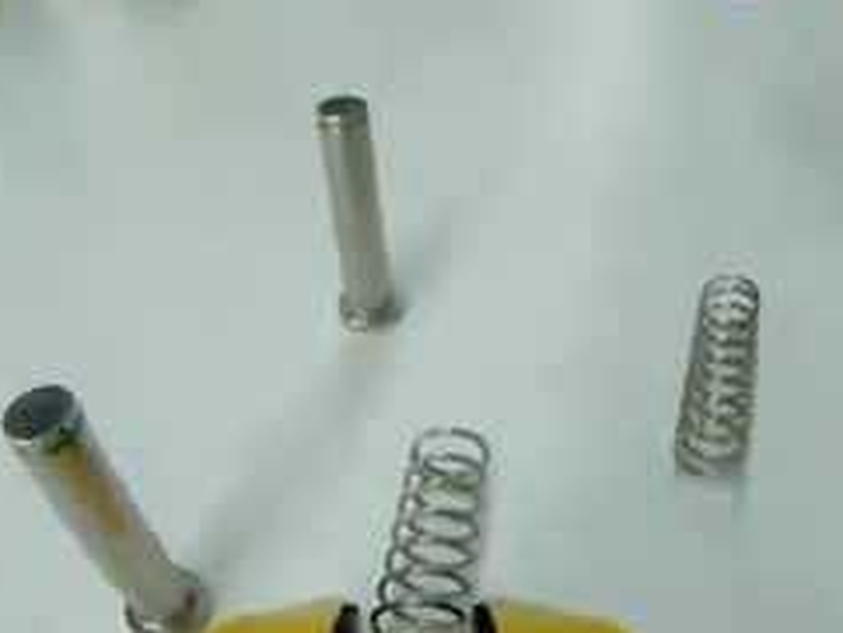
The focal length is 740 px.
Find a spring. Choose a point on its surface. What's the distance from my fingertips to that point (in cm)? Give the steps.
Where the fingertips would meet: pixel (419, 630), depth ~ 11.6 cm
Spring: pixel (418, 624), depth ~ 12.2 cm
Ahead = object depth - fingertip depth = 12.2 - 11.6 = 0.6 cm
Right of the fingertips ~ 0.0 cm
Down from the fingertips ~ 0.2 cm
Straight-line distance = sqrt(ahead**2 + right**2 + down**2) = sqrt(0.6**2 + 0.0**2 + 0.2**2) = 0.6 cm
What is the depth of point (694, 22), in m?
0.351
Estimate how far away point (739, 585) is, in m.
0.120
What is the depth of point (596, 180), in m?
0.233
